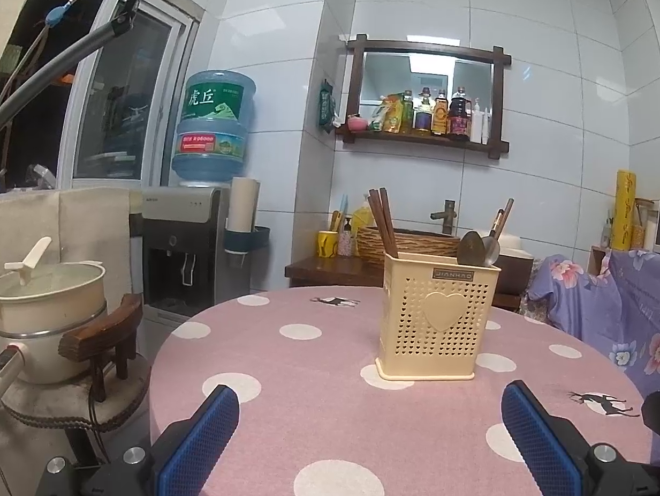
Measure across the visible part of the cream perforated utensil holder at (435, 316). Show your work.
Real size ~ 13.4 cm
Opposite edges: (382, 315), (485, 324)
Size in the image = sqrt((485 - 382)**2 + (324 - 315)**2) = 103 px
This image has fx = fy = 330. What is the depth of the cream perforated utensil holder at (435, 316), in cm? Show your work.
Depth = focal length * real size / size in the image = 330 * 13.4 / 103 = 42.9 cm
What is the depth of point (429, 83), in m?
1.292
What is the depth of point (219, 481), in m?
0.206
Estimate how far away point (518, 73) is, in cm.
119.7
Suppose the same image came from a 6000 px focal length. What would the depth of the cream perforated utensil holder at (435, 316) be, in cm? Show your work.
Depth = focal length * real size / size in the image = 6000 * 13.4 / 103 = 780.6 cm
